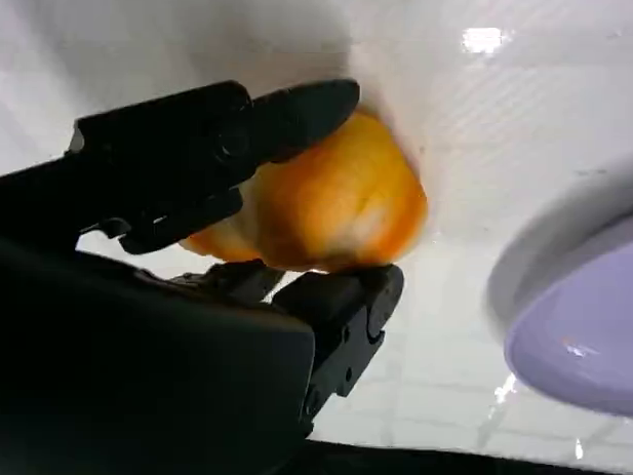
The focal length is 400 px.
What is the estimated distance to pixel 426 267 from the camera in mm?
210

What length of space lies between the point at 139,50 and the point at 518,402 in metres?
0.34

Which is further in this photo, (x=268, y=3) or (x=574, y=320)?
(x=574, y=320)

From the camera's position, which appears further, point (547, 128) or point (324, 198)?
point (547, 128)

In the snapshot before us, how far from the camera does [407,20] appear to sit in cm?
12.2

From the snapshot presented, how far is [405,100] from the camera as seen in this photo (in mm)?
142

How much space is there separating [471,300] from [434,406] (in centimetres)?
16.7

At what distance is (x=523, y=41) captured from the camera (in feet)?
0.40

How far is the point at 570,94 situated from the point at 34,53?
0.641 feet

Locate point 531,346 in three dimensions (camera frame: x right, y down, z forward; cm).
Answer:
(11.7, 5.9, 21.6)

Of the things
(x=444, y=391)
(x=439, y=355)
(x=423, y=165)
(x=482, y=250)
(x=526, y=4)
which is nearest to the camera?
(x=526, y=4)

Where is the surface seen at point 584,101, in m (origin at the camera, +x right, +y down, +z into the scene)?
(0.088, -0.045, 0.130)

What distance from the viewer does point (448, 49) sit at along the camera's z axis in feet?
0.41

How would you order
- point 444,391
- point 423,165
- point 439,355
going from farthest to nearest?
point 444,391, point 439,355, point 423,165

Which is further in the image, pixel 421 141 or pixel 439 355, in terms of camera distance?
pixel 439 355

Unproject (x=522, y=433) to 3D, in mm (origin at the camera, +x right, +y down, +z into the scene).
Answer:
(188, 179, 360)

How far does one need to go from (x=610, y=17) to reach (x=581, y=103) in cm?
2.6

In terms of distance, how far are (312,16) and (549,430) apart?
382mm

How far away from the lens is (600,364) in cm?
23.2

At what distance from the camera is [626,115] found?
13.1 centimetres

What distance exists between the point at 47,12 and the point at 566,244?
0.23 meters

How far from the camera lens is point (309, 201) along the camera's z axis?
119mm

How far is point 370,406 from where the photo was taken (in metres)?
0.37
